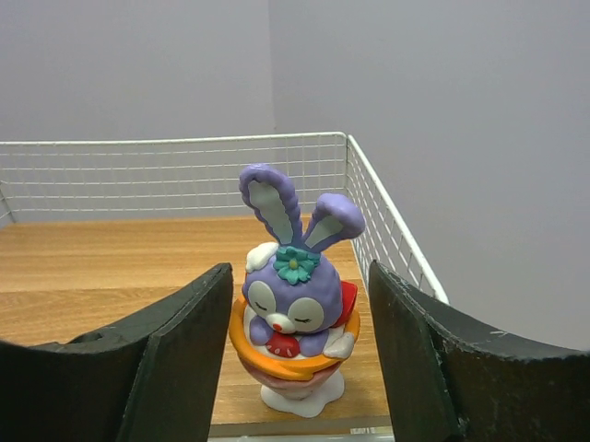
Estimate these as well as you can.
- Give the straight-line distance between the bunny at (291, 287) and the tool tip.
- Something like 28 millimeters.
